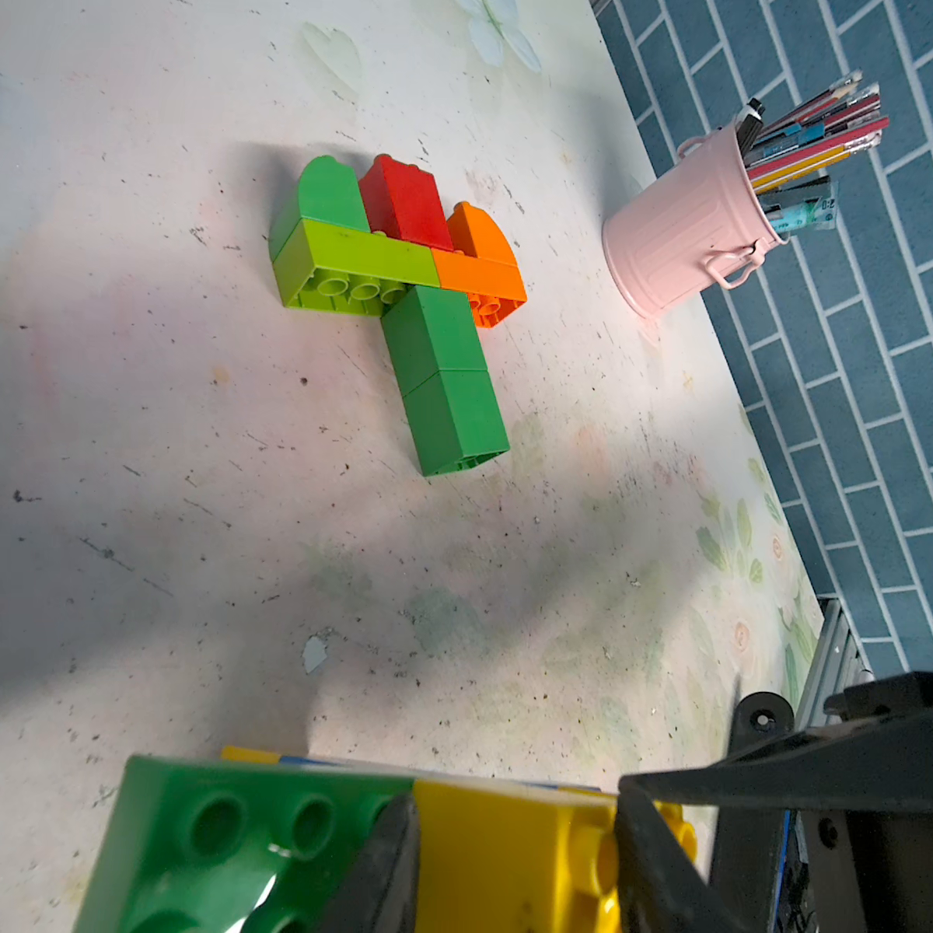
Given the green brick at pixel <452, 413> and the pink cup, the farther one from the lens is the pink cup.
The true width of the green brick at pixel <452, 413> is 1.7 in.
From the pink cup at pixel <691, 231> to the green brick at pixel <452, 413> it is 10.9 in.
